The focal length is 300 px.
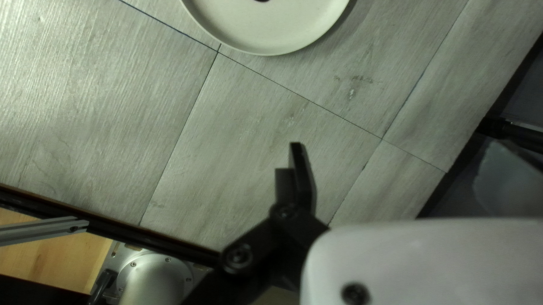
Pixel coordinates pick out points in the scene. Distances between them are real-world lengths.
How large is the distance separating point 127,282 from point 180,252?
3.55 inches

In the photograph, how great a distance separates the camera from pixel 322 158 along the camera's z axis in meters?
0.513

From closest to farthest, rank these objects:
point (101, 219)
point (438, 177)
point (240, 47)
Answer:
point (240, 47)
point (101, 219)
point (438, 177)

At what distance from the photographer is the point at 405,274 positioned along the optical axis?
0.071m

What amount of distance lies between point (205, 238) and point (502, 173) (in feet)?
1.528

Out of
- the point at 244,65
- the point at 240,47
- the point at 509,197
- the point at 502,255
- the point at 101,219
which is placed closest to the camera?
the point at 502,255

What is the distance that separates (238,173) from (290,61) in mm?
193

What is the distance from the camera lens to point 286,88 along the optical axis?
0.464m

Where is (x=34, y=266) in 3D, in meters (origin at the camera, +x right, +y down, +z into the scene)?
(-0.375, 0.186, 0.490)

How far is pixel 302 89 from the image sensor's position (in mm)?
468

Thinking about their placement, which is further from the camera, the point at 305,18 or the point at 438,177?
the point at 438,177

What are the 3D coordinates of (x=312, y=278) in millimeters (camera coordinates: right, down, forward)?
(11, 31, 74)

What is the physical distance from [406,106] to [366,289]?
49.8 centimetres

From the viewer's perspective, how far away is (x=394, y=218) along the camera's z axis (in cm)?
58.3

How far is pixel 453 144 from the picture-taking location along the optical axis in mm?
551

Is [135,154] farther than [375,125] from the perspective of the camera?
No

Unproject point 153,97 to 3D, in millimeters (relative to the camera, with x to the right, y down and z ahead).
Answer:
(-162, -76, 433)

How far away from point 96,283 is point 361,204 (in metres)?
0.476

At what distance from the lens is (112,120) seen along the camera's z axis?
43.4cm

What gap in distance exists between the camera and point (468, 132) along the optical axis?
54.8cm

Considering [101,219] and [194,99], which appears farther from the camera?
[101,219]

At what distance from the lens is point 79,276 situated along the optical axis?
50.8 centimetres

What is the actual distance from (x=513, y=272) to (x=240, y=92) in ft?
1.349
